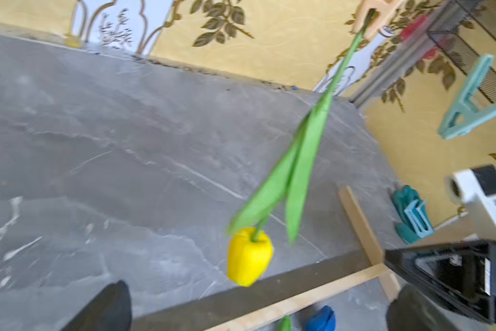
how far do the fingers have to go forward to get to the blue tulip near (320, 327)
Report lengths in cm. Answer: approx. 16.8 cm
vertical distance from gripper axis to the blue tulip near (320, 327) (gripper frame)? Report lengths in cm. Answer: 28.1 cm down
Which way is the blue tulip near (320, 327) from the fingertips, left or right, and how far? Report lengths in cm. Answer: 7.7 cm right
